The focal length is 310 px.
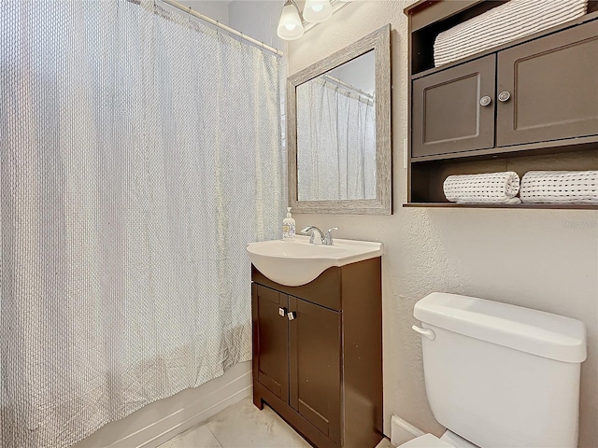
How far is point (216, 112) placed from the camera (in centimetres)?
156

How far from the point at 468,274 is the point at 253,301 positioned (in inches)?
41.1

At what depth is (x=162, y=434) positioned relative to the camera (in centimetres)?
148

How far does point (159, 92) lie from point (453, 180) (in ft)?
4.14

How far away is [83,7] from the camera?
116 cm

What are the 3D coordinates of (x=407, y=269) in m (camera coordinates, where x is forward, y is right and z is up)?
(1.34, 0.47, -0.20)

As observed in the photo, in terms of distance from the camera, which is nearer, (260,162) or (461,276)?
(461,276)

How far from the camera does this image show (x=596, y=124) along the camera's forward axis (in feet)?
2.51

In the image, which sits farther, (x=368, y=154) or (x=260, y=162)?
(x=260, y=162)

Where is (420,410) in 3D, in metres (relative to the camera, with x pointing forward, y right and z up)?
(1.32, 0.52, -0.79)

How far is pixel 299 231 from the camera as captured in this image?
1865mm

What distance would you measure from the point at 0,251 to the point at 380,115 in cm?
151

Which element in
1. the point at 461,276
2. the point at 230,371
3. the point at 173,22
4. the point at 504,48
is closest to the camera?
the point at 504,48

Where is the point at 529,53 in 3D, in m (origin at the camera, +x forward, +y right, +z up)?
(0.86, 0.64, 0.47)

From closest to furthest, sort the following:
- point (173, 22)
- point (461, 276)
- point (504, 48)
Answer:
1. point (504, 48)
2. point (461, 276)
3. point (173, 22)

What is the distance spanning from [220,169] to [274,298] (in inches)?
27.8

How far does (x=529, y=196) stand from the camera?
35.4 inches

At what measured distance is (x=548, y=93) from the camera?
2.74 feet

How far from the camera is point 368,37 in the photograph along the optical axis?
1399 millimetres

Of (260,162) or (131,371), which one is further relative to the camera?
(260,162)

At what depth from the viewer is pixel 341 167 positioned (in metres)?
1.63

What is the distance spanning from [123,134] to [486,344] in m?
1.50

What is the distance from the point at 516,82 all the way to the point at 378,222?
730 mm
